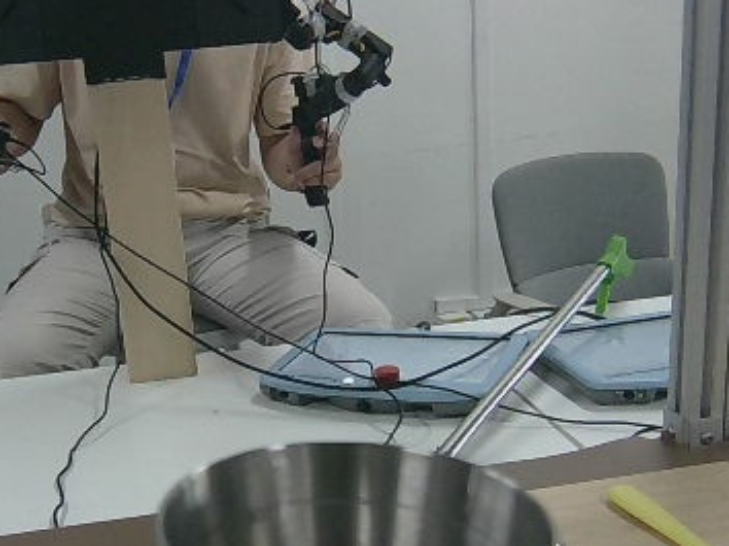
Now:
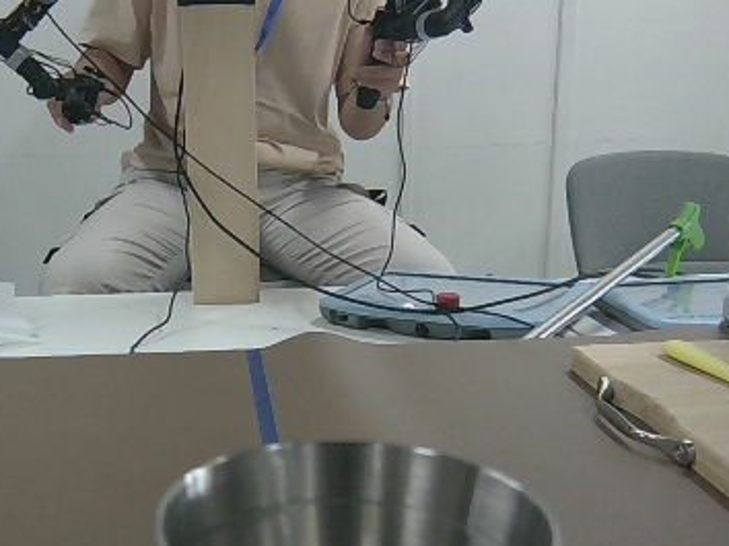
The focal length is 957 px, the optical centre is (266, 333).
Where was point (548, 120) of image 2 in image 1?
[469, 122]
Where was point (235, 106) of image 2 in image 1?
[155, 182]
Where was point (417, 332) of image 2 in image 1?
[358, 408]
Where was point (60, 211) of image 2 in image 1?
out of view
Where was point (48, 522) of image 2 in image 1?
out of view
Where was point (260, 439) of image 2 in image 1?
out of view
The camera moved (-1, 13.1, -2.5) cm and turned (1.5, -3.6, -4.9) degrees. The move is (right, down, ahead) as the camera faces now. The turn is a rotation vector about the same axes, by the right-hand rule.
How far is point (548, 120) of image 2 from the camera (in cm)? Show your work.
Match in image 1: (469, 122)
Lens distortion: small
Without the rotation = (469, 122) rotated by (-1.5, 3.6, 4.9) degrees = (548, 166)
Disparity in y = 166 − 120 = 46 px
Pixels from centre = 166 − 333 = -167 px
Depth = (focal length × move down − pixels from centre × move ahead) / disparity = (957 × 13.1 − (-167) × (-2.5)) / 46 = (12536.7 − 417.5) / 46 = 12119.2 / 46 = 263.5 cm
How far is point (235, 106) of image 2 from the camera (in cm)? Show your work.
Match in image 1: (155, 182)
Lens distortion: small
Without the rotation = (155, 182) rotated by (-1.5, 3.6, 4.9) degrees = (228, 202)
Disparity in y = 202 − 106 = 96 px
Pixels from centre = 202 − 333 = -131 px
Depth = (focal length × move down − pixels from centre × move ahead) / disparity = (957 × 13.1 − (-131) × (-2.5)) / 96 = (12536.7 − 327.5) / 96 = 12209.2 / 96 = 127.2 cm
